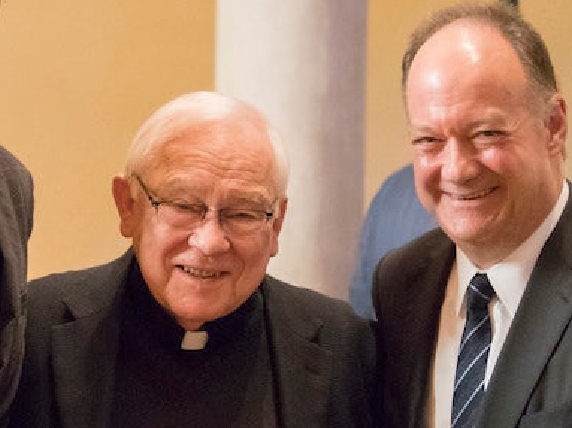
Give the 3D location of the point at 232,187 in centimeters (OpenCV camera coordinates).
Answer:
(-10, -5, 310)

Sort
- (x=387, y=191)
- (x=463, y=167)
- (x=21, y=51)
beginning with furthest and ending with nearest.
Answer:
(x=21, y=51), (x=387, y=191), (x=463, y=167)

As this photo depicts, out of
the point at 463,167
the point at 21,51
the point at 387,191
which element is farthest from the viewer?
the point at 21,51

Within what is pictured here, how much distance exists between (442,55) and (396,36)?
610cm

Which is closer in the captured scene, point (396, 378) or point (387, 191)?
point (396, 378)

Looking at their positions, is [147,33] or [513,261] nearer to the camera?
[513,261]

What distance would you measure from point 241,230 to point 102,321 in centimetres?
35

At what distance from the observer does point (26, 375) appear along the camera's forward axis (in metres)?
3.23

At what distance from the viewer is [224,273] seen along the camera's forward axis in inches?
123

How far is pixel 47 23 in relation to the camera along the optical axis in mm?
8845

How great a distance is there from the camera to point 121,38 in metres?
8.92

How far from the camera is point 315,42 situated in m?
6.68

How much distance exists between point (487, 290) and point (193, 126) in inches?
24.6

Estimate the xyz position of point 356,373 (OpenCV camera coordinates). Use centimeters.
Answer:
(14, 31, 331)

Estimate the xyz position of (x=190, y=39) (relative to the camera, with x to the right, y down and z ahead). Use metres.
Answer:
(-0.51, -0.94, 8.97)

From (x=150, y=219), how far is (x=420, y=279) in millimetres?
545

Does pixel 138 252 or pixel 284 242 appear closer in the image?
pixel 138 252

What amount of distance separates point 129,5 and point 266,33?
241 centimetres

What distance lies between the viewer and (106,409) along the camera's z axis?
3.16 meters

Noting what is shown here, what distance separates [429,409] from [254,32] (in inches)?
147

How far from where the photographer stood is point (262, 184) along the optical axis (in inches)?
124

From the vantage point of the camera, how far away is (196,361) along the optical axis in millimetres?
3255

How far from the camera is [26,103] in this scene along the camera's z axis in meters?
8.83
